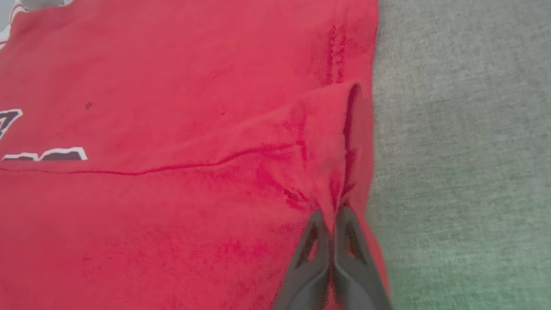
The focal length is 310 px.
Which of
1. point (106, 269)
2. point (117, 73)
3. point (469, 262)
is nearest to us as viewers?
point (469, 262)

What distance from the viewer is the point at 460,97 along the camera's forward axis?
0.373 feet

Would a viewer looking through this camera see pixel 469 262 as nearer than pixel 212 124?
Yes

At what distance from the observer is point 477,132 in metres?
0.105

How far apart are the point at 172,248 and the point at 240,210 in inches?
1.27

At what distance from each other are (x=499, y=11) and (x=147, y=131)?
17.2 centimetres

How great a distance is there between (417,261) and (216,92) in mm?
118

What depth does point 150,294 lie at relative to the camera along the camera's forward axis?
0.127 m

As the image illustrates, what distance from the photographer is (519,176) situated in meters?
0.093

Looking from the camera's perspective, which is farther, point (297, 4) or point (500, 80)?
point (297, 4)

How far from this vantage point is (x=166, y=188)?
0.141 metres

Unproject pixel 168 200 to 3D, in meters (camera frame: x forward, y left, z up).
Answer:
(0.138, 0.044, -0.019)

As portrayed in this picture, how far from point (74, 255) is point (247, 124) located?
9.7 cm

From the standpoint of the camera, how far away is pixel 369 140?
4.65 inches

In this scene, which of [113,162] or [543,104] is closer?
[543,104]

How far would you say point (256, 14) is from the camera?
0.577 ft

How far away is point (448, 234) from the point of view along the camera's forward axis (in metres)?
0.095

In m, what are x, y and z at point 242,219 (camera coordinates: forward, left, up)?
(0.120, 0.012, -0.024)

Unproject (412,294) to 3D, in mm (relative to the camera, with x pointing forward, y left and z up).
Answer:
(93, -44, -45)

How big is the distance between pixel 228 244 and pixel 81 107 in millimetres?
135

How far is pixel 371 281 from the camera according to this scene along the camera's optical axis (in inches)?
2.70

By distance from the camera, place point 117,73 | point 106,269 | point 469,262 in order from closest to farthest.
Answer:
1. point 469,262
2. point 106,269
3. point 117,73

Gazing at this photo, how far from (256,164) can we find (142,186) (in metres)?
0.055
